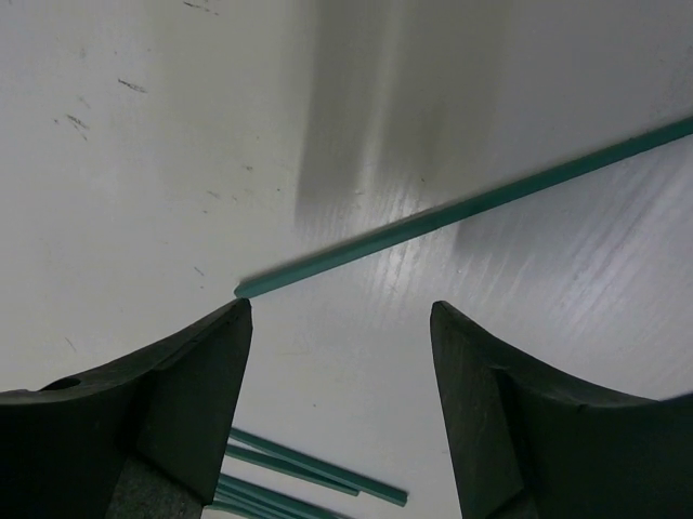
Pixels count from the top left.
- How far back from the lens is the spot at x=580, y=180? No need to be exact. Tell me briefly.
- Approximately 14 cm.
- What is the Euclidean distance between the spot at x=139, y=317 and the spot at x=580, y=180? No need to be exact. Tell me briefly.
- roughly 23 cm
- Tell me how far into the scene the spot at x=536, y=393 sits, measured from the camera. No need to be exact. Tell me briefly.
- Around 7 cm.
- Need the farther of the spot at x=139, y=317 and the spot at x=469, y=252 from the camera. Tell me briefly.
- The spot at x=139, y=317, I'd say.
